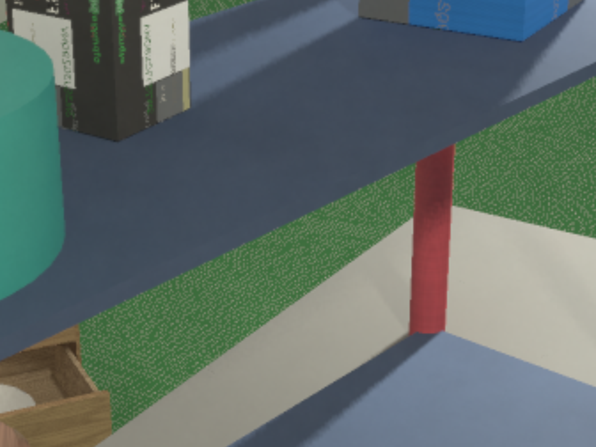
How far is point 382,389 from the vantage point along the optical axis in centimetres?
76.7

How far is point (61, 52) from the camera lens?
0.491 metres

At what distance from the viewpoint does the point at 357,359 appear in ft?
2.650

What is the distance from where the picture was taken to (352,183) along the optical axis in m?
0.467

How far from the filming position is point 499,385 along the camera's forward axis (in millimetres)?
771

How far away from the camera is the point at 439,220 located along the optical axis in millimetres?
796

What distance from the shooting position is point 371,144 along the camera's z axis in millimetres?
490
